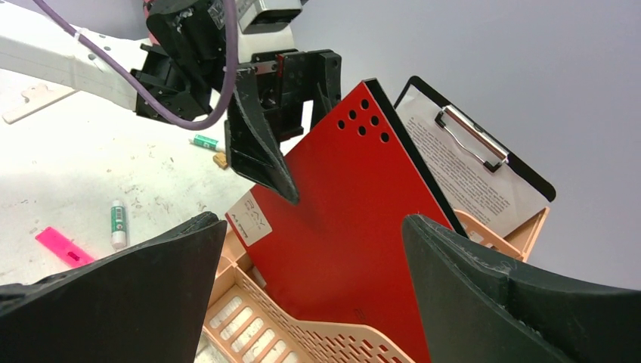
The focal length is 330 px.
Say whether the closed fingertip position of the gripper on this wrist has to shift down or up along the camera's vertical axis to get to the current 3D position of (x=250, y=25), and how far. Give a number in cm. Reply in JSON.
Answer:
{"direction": "up", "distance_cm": 14.2}

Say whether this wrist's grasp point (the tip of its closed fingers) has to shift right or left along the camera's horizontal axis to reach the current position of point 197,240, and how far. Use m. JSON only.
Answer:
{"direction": "left", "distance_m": 0.041}

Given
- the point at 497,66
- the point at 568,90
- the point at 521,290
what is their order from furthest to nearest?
1. the point at 497,66
2. the point at 568,90
3. the point at 521,290

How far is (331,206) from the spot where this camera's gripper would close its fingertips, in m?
0.169

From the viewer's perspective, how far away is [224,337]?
1.587ft

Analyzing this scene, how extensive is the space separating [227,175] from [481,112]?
1.515 feet

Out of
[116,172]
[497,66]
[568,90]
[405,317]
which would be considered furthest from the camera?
[116,172]

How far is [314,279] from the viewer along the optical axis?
1.283 feet

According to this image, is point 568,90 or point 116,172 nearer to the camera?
point 568,90

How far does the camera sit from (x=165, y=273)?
0.307ft

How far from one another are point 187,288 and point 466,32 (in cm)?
51.1

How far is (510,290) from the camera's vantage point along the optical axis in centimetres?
6.9

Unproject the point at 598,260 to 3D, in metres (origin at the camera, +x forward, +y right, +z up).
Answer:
(0.450, 0.389, -0.110)

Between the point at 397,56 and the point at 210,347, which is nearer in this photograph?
the point at 210,347

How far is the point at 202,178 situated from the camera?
0.629 m

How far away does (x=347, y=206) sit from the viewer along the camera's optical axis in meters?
0.305

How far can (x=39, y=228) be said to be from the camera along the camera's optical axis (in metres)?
0.525

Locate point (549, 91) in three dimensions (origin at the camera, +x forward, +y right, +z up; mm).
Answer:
(416, 296, 115)

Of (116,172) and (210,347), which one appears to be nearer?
(210,347)

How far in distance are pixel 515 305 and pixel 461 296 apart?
26mm

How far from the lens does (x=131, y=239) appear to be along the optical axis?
541 millimetres

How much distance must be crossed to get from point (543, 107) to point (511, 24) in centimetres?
11.6

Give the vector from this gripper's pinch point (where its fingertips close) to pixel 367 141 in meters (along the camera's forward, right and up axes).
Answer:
(0.114, 0.043, 0.050)

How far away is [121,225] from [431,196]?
50.3 cm

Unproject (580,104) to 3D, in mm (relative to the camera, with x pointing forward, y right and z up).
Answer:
(395, 319, 93)

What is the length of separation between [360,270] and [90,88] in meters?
0.343

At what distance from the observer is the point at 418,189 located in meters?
0.252
